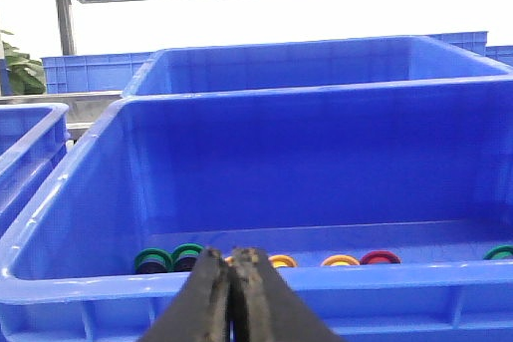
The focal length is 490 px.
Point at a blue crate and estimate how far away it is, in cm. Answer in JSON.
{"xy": [405, 58], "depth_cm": 79.5}
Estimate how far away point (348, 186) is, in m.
0.531
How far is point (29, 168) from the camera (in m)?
0.385
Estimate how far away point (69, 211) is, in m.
0.316
